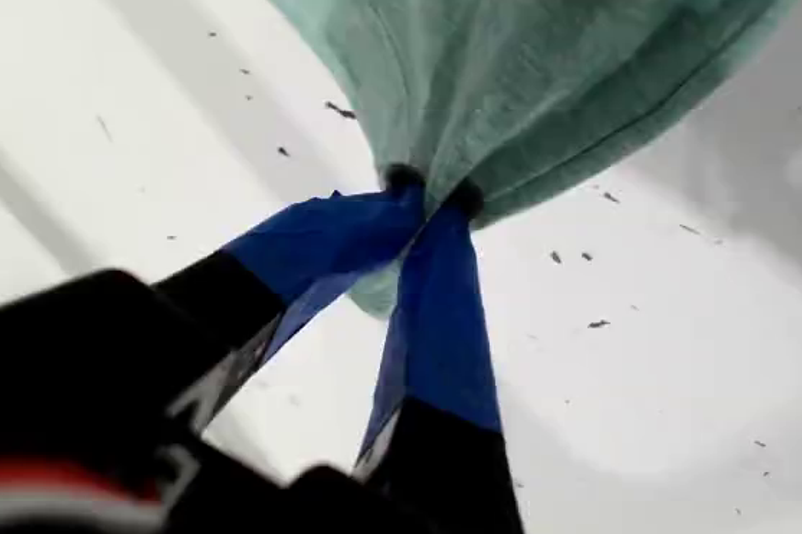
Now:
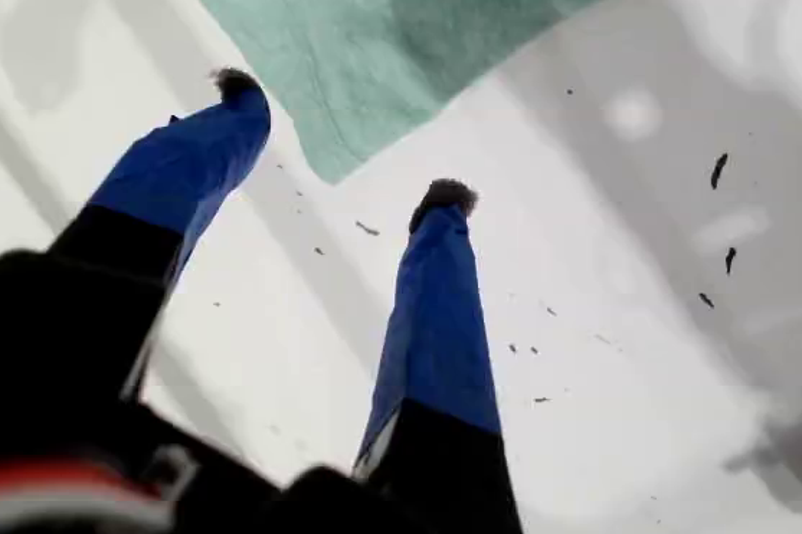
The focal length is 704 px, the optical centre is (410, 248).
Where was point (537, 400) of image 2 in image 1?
[594, 326]
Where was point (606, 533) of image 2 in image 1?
[692, 490]
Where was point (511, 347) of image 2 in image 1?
[555, 257]
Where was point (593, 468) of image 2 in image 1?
[674, 410]
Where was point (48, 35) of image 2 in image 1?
out of view
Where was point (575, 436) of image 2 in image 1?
[647, 370]
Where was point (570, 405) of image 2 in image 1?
[641, 329]
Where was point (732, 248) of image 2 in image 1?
out of view
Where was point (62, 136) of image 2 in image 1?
out of view
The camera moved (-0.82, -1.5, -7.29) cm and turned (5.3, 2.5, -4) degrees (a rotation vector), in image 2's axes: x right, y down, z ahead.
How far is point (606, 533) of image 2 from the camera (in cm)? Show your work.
Match in image 1: (692, 490)
Lens distortion: small
Without the rotation = (692, 490) rotated by (-5.3, -2.5, 4) degrees = (647, 580)
Disparity in y = 580 − 533 = 47 px
Pixels from centre = 580 − 248 = 332 px
Depth = (focal length × move down − pixels from centre × move ahead) ÷ disparity = (704 × (-1.5) − 332 × (-7.29)) ÷ 47 = (-1056 − (-2420.28)) ÷ 47 = 1364.28 ÷ 47 = 29.0 cm
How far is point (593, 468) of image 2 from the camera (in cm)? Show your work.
Match in image 1: (674, 410)
Lens distortion: small
Without the rotation = (674, 410) rotated by (-5.3, -2.5, 4) degrees = (632, 495)
Disparity in x = 632 − 593 = 39 px
Pixels from centre = 632 − 410 = 222 px
Depth = (focal length × move right − pixels from centre × move ahead) ÷ disparity = (704 × (-0.82) − 222 × (-7.29)) ÷ 39 = (-577.28 − (-1618.38)) ÷ 39 = 1041.1 ÷ 39 = 26.7 cm
